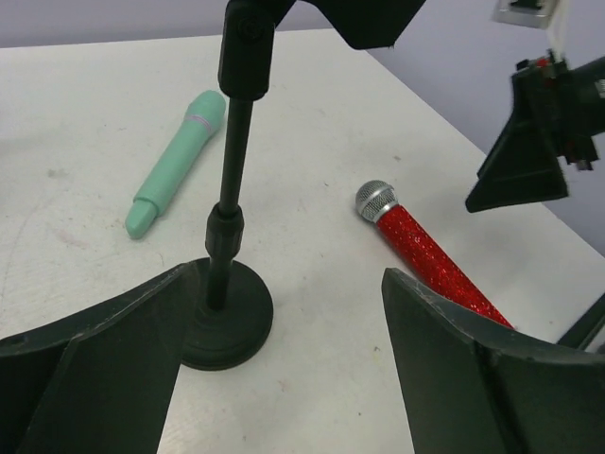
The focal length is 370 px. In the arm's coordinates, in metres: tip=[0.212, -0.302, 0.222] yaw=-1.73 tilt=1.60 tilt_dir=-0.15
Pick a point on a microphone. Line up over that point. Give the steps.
Microphone: pixel (376, 203)
Where the gripper would land: (231, 413)
Gap right in the picture ≈ 0.133 m
Gap up in the picture ≈ 0.229 m
Picture right, in the arm's axes = (cos(yaw), sin(yaw)) = (cos(-1.73), sin(-1.73)) = (-0.159, -0.987)
Picture up, in the arm's axes = (-sin(yaw), cos(yaw)) = (0.987, -0.159)
Move = gap right × picture right + gap up × picture up = 0.133 × (-0.159, -0.987) + 0.229 × (0.987, -0.159) = (0.205, -0.168) m
Goal = tip + move = (0.212, -0.302) + (0.205, -0.168) = (0.417, -0.470) m
Length of the move = √(0.205² + (-0.168)²) = 0.265 m
Lined up before the move (within 0.02 m)? 0.265 ≥ 0.02, so no
